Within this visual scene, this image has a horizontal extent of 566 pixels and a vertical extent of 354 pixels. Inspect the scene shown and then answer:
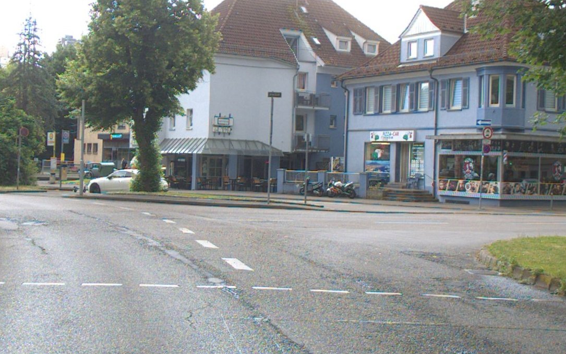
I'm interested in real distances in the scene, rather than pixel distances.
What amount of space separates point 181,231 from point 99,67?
58.1 feet

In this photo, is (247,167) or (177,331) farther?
(247,167)

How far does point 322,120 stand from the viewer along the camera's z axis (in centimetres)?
6145

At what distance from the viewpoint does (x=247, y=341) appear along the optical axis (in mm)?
7251

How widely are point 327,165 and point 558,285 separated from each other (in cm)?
5050

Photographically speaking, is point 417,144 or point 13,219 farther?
point 417,144

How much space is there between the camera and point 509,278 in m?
12.9

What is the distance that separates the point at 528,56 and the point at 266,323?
9.26 metres

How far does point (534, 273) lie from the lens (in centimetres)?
1266

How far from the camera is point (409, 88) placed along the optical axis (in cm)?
5047

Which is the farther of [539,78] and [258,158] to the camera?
[258,158]

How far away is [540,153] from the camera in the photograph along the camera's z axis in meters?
46.1

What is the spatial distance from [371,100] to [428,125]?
572cm

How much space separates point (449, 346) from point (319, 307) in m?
2.00

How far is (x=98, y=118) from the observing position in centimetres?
3780

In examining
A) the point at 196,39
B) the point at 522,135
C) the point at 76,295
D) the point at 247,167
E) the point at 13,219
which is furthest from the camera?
the point at 247,167

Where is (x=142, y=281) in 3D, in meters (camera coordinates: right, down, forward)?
(-1.78, 1.26, 10.57)

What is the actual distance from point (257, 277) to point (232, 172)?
46111 mm

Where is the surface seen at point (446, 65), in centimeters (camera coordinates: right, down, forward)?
(898, -589, 4731)

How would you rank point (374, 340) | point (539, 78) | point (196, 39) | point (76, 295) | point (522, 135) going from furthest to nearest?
point (522, 135) → point (196, 39) → point (539, 78) → point (76, 295) → point (374, 340)

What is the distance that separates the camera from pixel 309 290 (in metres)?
10.4

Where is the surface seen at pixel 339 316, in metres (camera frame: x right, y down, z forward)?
(0.57, 1.35, 8.70)

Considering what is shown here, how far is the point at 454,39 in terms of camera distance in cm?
4953
